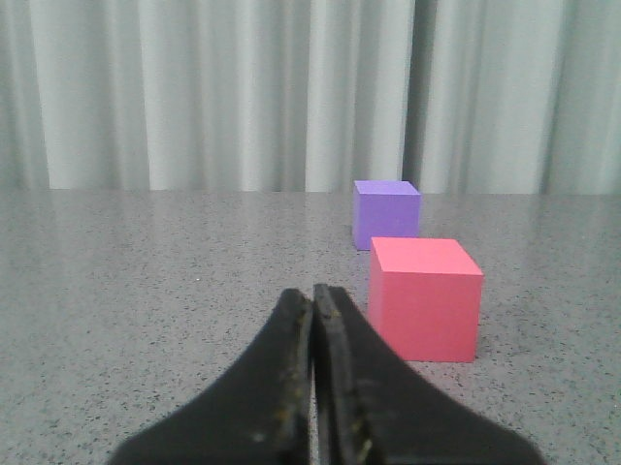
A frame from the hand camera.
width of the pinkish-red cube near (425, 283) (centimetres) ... 7.3
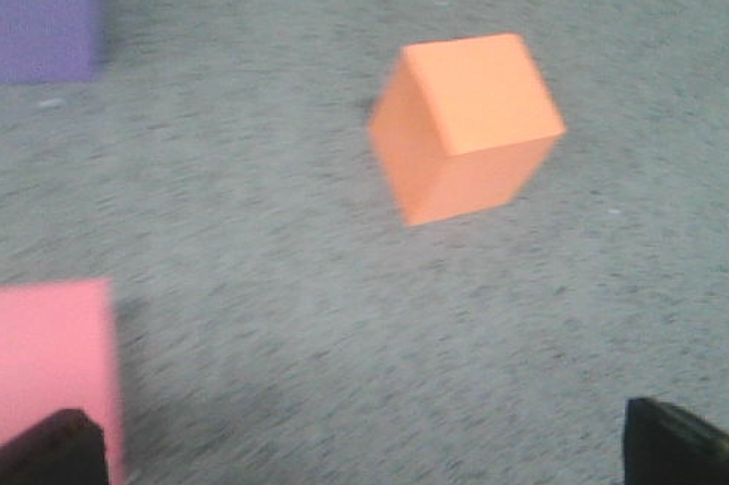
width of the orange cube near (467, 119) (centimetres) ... 8.5
